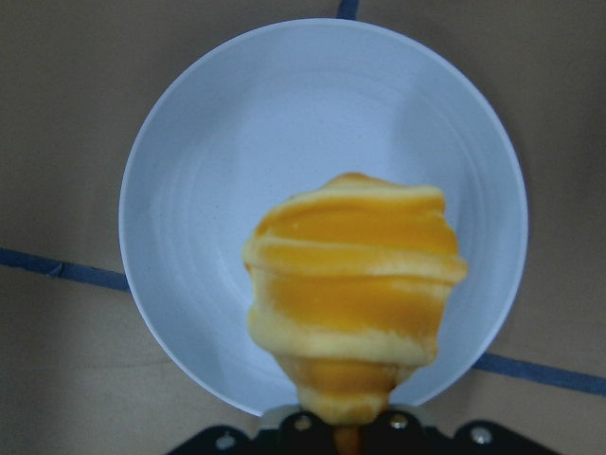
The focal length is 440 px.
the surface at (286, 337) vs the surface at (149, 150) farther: The surface at (149, 150)
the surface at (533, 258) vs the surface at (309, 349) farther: The surface at (533, 258)
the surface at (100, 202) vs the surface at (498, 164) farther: The surface at (100, 202)
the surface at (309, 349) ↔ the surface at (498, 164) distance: 5.6 inches
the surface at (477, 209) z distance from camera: 8.8 inches
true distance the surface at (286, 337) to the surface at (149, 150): 5.5 inches
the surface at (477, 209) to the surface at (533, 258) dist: 1.7 inches
